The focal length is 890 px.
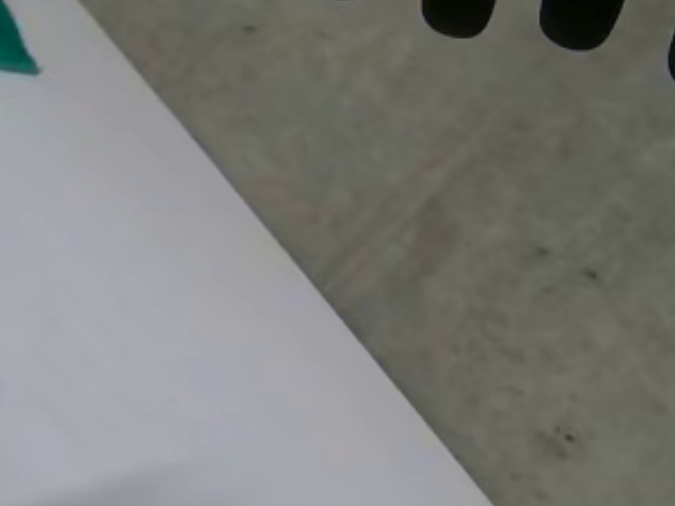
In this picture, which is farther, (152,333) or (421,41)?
(421,41)

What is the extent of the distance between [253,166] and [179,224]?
0.157 m

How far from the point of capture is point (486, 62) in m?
0.680

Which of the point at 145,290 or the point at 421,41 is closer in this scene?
the point at 145,290

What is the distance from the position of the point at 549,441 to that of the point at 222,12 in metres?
0.447

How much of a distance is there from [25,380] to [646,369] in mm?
427

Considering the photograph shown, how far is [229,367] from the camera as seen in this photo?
1.719 ft

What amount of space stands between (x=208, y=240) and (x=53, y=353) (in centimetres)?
23.6

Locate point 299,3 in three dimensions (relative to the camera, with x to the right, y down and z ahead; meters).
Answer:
(-0.032, -0.202, 0.749)

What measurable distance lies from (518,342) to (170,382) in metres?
0.297

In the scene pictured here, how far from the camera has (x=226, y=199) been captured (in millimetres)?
733

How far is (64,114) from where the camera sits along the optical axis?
24.28 inches

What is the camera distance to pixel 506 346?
26.30 inches

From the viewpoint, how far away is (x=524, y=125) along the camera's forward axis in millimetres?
667

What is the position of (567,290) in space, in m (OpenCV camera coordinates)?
(0.165, 0.028, 0.649)

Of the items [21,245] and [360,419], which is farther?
[360,419]

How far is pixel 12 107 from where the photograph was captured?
1.861 feet

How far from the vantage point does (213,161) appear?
78.1cm

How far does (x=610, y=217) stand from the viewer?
63.8 cm

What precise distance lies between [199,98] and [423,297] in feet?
0.880

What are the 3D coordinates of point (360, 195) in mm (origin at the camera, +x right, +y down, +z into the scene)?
(18, -44, 722)
